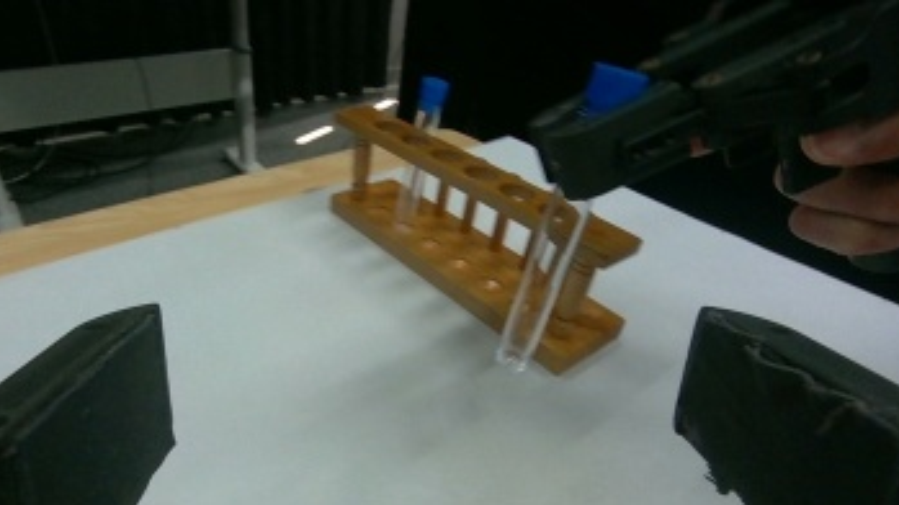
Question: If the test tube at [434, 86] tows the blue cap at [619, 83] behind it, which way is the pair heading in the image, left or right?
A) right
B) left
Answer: B

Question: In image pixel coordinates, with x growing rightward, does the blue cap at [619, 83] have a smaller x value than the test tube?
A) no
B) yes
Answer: A

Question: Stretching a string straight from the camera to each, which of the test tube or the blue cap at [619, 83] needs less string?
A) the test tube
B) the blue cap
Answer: B

